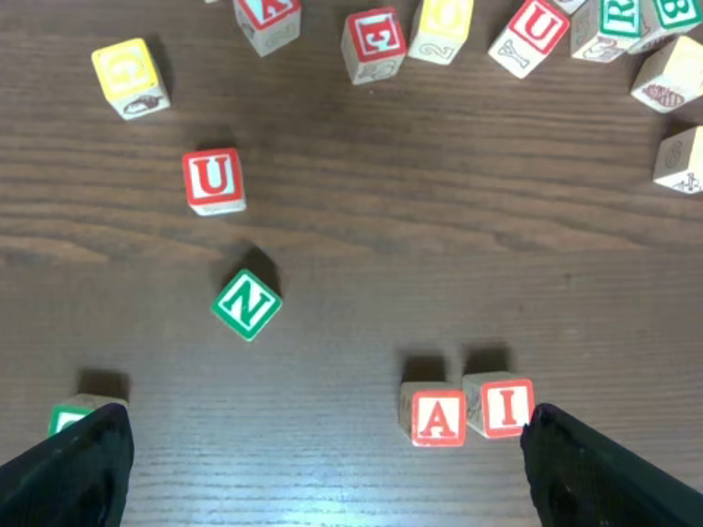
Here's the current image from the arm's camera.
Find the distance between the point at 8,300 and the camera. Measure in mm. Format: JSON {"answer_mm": 266}
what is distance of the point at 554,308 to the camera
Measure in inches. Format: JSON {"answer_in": 12.3}
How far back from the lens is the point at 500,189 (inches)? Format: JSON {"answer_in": 12.3}
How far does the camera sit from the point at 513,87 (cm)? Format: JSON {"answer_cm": 31.9}
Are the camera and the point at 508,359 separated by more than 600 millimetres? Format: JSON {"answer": false}
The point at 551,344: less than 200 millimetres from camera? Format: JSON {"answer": false}
